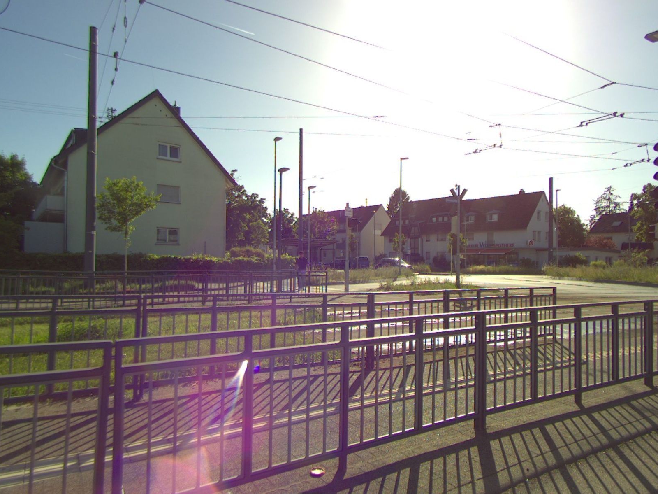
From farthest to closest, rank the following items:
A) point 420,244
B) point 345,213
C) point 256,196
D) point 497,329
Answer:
1. point 420,244
2. point 256,196
3. point 345,213
4. point 497,329

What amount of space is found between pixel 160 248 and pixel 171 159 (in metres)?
5.92

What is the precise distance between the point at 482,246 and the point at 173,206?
147 ft

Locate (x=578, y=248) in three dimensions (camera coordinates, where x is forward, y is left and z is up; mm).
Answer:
(55515, -33294, -271)

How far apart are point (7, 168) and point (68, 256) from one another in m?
20.6

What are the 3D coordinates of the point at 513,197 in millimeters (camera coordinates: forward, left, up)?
(60070, -26852, 6951)

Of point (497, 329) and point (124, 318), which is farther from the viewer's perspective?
point (124, 318)

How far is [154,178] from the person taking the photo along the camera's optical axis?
26627 mm

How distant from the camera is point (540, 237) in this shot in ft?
191

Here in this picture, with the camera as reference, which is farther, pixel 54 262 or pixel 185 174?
pixel 185 174

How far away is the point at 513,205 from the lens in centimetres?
5867

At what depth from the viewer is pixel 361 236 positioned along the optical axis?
7985cm

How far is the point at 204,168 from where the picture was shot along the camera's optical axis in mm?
28875

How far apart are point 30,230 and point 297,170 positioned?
17505mm

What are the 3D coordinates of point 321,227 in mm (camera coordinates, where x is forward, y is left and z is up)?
(74537, 1409, 3428)

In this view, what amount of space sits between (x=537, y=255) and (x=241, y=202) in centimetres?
4046

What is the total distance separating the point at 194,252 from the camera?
92.9 feet

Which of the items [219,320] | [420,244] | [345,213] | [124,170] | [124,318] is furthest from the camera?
[420,244]

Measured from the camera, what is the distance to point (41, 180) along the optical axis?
30627mm

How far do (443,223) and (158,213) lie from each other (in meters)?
48.3

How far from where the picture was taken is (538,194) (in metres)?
58.1

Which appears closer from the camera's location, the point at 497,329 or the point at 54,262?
the point at 497,329

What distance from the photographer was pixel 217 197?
29486mm
